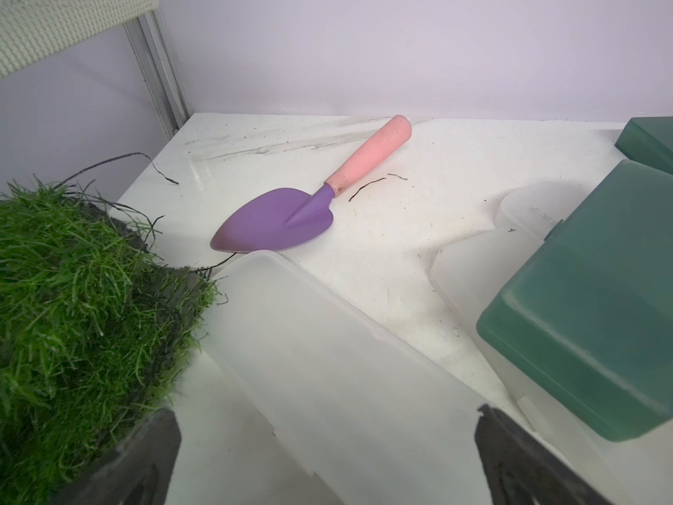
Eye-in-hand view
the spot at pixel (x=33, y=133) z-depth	25.0 cm.
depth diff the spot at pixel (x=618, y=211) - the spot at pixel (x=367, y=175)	-11.0 cm.
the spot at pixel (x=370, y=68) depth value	38.1 cm.
